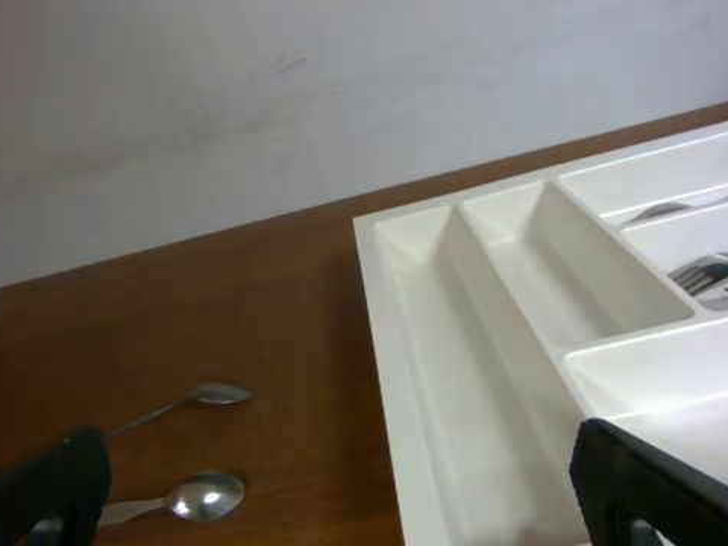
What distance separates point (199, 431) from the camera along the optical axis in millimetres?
338

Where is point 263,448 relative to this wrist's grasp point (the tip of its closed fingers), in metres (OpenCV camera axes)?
(-0.060, 0.078, 0.218)

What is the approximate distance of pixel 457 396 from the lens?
1.024 ft

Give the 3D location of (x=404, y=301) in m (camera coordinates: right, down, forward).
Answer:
(0.032, 0.023, 0.405)

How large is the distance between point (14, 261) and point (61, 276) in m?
0.070

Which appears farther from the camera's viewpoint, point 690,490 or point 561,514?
point 561,514

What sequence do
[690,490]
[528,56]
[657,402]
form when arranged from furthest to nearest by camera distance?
1. [528,56]
2. [657,402]
3. [690,490]

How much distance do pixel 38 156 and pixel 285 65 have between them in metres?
0.312

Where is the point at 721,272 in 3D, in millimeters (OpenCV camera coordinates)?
(238, -1, 336)

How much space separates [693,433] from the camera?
257 mm

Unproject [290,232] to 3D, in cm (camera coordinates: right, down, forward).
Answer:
(-8.5, -4.6, 56.7)

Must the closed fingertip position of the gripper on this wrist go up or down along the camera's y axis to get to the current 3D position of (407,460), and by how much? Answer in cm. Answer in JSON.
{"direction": "down", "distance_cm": 5.1}

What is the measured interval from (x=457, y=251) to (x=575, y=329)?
0.120 m

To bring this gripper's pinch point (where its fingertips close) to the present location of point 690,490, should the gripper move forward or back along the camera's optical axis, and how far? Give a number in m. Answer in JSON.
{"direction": "back", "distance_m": 0.028}

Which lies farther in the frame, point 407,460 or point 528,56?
point 528,56

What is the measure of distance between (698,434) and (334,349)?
0.756 feet

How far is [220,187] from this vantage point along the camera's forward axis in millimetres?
593

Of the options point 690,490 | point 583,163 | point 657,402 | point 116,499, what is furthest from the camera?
point 583,163

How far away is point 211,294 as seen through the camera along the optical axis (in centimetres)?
49.1

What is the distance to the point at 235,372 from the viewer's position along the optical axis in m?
0.382

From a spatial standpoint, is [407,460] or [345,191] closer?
[407,460]

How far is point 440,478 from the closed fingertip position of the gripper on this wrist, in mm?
192

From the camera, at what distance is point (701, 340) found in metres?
0.258

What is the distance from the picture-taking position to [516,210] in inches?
16.96

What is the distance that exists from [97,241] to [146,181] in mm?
112

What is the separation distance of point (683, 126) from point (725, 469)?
1.485 ft

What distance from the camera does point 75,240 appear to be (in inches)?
24.16
